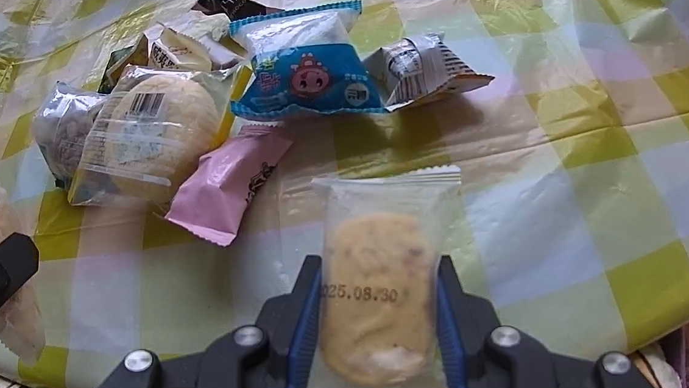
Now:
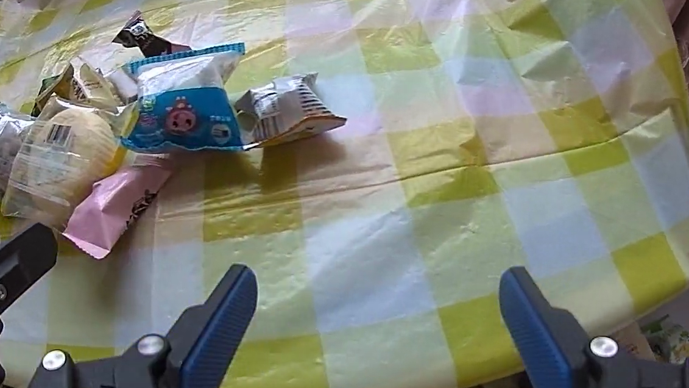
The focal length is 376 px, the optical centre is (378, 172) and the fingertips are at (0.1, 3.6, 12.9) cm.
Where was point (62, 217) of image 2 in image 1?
[159, 200]
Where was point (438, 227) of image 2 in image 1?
[593, 188]
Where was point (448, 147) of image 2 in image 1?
[587, 109]
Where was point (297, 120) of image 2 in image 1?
[444, 78]
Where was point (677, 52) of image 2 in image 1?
out of view
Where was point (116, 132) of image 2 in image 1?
[219, 99]
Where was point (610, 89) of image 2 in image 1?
out of view
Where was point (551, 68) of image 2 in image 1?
[654, 33]
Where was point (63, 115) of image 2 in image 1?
[149, 83]
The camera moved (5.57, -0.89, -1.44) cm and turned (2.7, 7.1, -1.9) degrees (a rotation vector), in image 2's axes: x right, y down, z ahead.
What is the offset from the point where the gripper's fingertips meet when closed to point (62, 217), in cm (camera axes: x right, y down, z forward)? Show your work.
Match in image 1: (159, 200)
Lens distortion: too large to triangulate
Depth ≈ 15.1 cm
Right of the camera ≈ -17.5 cm
Down from the camera ≈ 2.5 cm
Offset = (right, down, depth) - fingertips = (-17.5, 2.5, 15.1) - (0.1, 3.6, 12.9) = (-17.6, -1.1, 2.2) cm
Between the fingers? no
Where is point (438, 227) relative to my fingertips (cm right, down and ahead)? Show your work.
Match in image 1: (593, 188)
Lens distortion: too large to triangulate
Depth ≈ 19.4 cm
Right of the camera = (x - centre x) * depth / focal length = (438 - 378) * 19.4 / 376 = 3.1 cm
Down from the camera = (y - centre y) * depth / focal length = (227 - 172) * 19.4 / 376 = 2.8 cm
Offset = (right, down, depth) - fingertips = (3.1, 2.8, 19.4) - (0.1, 3.6, 12.9) = (3.0, -0.8, 6.5) cm
Between the fingers? no
